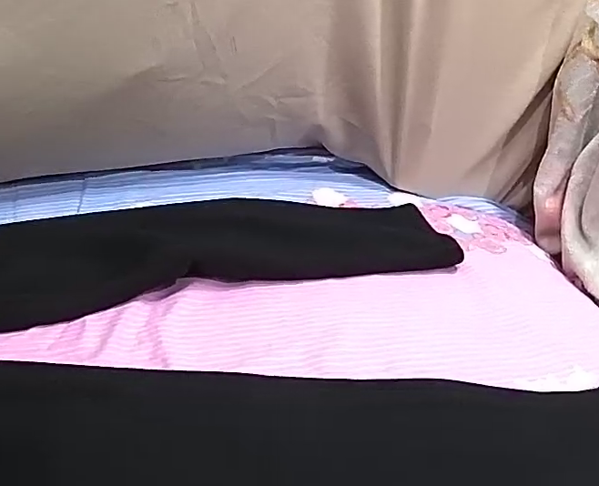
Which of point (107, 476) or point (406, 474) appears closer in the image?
point (107, 476)

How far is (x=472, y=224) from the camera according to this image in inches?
23.98

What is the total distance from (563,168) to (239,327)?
42.8cm

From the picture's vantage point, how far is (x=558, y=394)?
1.158 feet

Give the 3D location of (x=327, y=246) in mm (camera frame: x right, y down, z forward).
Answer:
(24, 2, 482)

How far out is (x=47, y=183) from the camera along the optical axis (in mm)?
550

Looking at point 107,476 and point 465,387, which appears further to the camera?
point 465,387

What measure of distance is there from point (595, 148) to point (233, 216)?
15.69 inches

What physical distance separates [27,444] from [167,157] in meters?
0.390

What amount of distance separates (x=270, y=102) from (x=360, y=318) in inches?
10.27

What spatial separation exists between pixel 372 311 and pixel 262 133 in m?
0.259

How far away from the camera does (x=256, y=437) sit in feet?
0.886

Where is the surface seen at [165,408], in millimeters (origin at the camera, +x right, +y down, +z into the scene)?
(-70, 87, 279)

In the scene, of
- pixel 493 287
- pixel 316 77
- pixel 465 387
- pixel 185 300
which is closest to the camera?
pixel 465 387

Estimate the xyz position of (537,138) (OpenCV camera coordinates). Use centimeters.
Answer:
(30.0, -14.2, 65.1)

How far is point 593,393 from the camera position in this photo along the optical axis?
35.6 cm

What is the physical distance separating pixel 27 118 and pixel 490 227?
0.489m

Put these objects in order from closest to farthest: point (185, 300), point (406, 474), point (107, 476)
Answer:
point (107, 476) → point (406, 474) → point (185, 300)

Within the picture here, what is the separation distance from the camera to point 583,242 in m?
0.552

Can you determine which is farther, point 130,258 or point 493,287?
point 493,287

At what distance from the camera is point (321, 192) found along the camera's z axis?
612mm

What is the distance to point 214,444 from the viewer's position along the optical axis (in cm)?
26.0

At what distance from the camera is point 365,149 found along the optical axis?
0.638 meters
